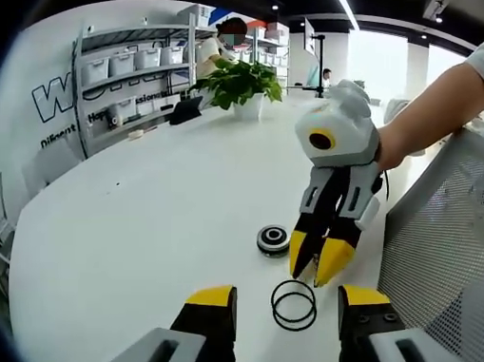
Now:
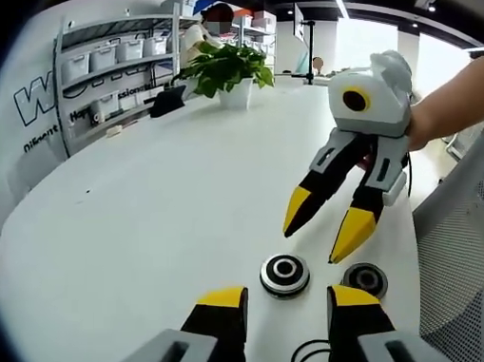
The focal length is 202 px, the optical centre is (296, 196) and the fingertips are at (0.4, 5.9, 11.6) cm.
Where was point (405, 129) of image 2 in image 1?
[374, 154]
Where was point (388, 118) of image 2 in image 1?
[353, 149]
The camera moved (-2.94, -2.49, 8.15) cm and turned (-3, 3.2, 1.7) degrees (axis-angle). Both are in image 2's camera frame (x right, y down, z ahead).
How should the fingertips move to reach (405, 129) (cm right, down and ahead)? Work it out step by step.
Match in image 1: (374, 154)
Lens distortion: too large to triangulate
Depth: about 18.1 cm
Right of the camera: about 11.4 cm
Down from the camera: about -6.9 cm
From the fingertips = (right, down, depth) - fingertips = (11.4, -6.9, 18.1) - (0.4, 5.9, 11.6) = (11.0, -12.8, 6.5) cm
Would closing now pinch that exact spot? no
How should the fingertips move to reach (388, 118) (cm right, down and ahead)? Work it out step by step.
Match in image 1: (353, 149)
Lens distortion: too large to triangulate
Depth: about 16.0 cm
Right of the camera: about 8.3 cm
Down from the camera: about -7.1 cm
From the fingertips = (right, down, depth) - fingertips = (8.3, -7.1, 16.0) - (0.4, 5.9, 11.6) = (7.9, -13.0, 4.4) cm
Would closing now pinch that exact spot? no
